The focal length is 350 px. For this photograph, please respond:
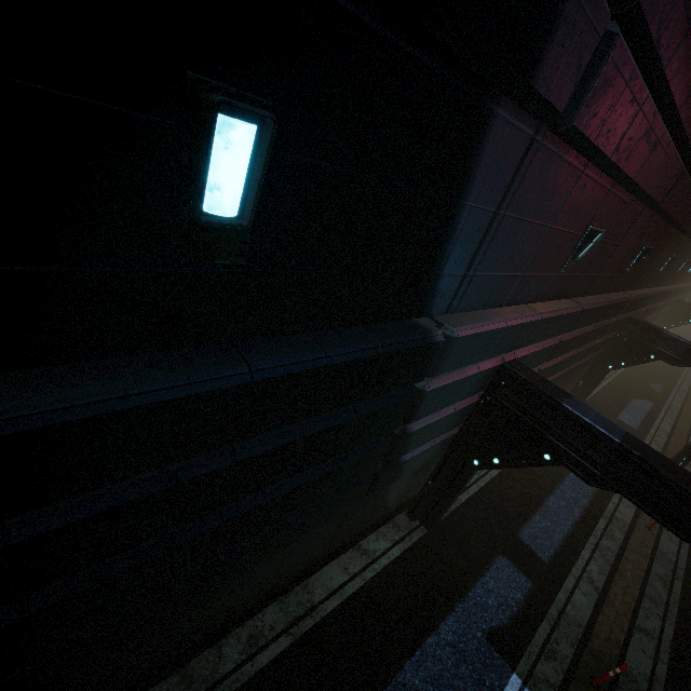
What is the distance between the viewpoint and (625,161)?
4746 mm

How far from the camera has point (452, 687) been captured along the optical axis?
6.25m

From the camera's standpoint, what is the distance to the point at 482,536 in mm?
9141

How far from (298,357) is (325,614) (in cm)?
622

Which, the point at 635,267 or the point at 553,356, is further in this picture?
the point at 635,267

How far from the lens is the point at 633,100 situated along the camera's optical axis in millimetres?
3887

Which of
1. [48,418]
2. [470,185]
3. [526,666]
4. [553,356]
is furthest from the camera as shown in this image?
[553,356]

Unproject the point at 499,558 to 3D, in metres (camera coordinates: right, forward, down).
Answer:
(3.89, 8.73, 5.39)

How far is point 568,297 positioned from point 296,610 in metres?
8.57

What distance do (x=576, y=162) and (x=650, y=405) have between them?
2235cm

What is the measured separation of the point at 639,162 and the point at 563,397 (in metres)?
3.78

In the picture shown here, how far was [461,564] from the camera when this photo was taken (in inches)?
327

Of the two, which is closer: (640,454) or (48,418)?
(48,418)

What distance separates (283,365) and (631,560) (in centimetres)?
1271

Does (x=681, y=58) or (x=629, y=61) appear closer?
(x=629, y=61)

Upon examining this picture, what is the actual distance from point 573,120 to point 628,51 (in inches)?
33.1

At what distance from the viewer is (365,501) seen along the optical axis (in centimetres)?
702

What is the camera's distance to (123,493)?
2561mm

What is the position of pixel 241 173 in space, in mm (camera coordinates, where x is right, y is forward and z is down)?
(-551, 1828, -911)

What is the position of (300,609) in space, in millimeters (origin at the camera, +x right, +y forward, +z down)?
(-851, 6562, 5014)

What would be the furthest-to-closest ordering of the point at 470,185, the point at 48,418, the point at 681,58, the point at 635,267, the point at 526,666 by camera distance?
the point at 635,267 > the point at 526,666 > the point at 681,58 > the point at 470,185 > the point at 48,418

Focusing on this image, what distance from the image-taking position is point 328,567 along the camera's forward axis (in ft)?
24.1

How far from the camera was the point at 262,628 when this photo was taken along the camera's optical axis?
615 cm
